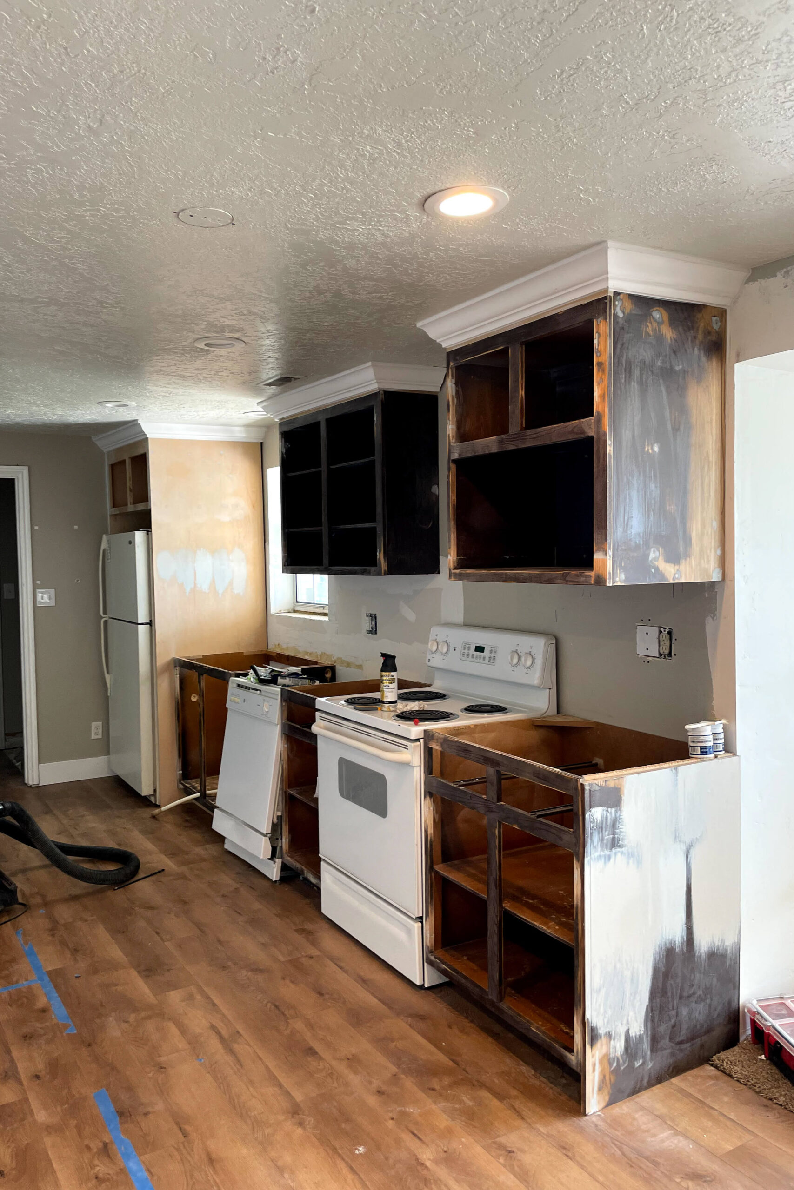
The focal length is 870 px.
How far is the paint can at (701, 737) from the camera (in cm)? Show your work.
Edges: (699, 722), (699, 757)
Physical span ≈ 10.0 cm
Span in pixels = 757 − 722 = 35 px
Distance from the camera = focal length × physical span ÷ span in pixels = 870 × 10.0 ÷ 35 = 248.6 cm
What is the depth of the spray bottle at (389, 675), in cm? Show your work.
Edges: (388, 653), (388, 705)
Physical span ≈ 20.6 cm
Span in pixels = 705 − 653 = 52 px
Distance from the camera = focal length × physical span ÷ span in pixels = 870 × 20.6 ÷ 52 = 344.7 cm
